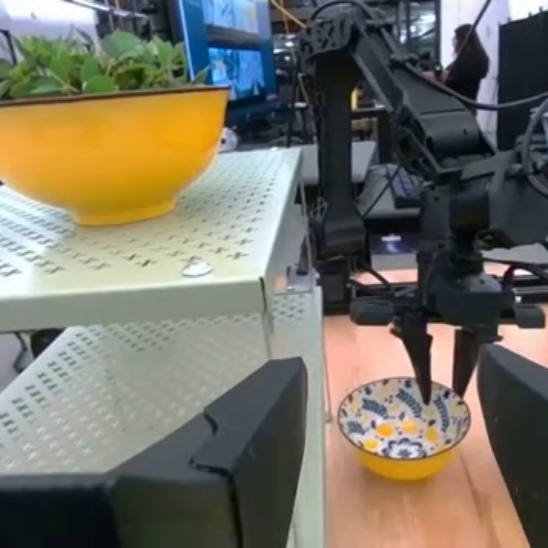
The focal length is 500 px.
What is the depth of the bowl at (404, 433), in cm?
48.8
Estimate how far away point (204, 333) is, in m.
0.436
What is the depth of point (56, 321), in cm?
15.0
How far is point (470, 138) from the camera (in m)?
0.436
